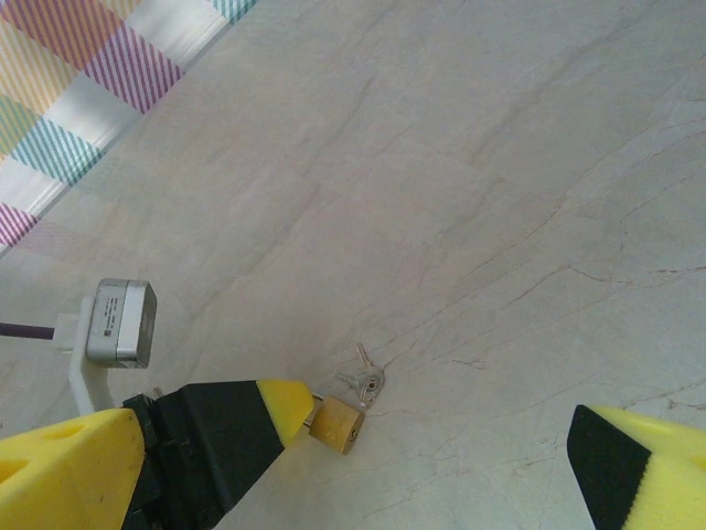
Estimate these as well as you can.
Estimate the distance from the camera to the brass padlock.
approx. 0.241 meters
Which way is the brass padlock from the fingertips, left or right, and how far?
left by 0.008 meters
